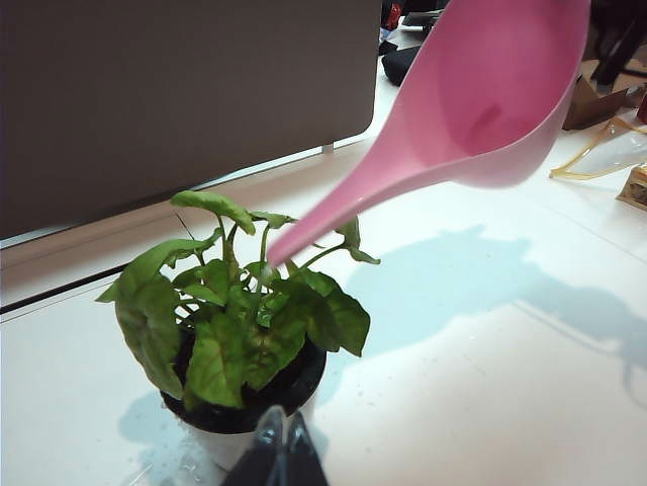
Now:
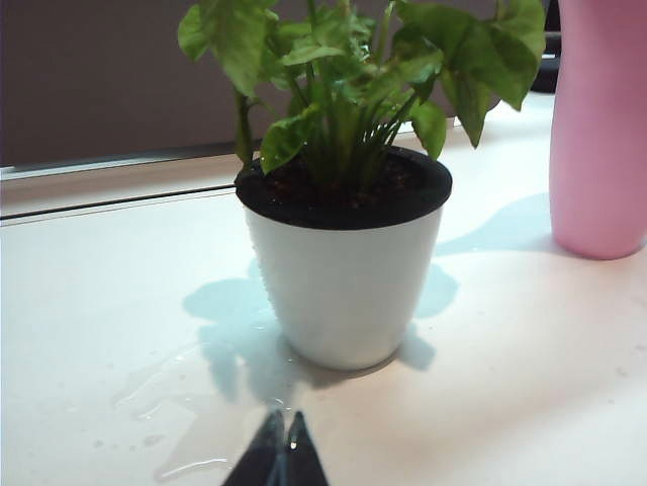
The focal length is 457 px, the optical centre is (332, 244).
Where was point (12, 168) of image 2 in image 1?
out of view
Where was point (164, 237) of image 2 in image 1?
[82, 346]
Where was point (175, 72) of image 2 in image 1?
[54, 156]
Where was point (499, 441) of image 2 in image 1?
out of view
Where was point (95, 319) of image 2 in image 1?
[45, 460]
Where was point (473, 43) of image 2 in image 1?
[326, 309]
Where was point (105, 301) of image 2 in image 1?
[48, 437]
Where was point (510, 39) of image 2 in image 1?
[350, 302]
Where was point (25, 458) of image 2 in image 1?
out of view
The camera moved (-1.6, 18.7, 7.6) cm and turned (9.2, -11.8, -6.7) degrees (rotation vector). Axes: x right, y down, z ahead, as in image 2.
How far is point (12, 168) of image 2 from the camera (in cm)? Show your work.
In image 1: out of view, so can't triangulate
Depth ~ 63.9 cm
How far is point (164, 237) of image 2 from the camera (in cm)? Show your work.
In image 1: (82, 346)
Lens distortion: small
With the camera's turn undone = (82, 346) rotated by (-9.2, 11.8, 6.7) degrees = (172, 390)
Shift in y = 390 - 237 = 153 px
Pixels from centre = 390 - 244 = 146 px
Depth = (focal length * move down - pixels from centre * move ahead) / shift = (457 * 18.7 - 146 * 7.6) / 153 = (8545.9 - 1109.6) / 153 = 7436.3 / 153 = 48.6 cm
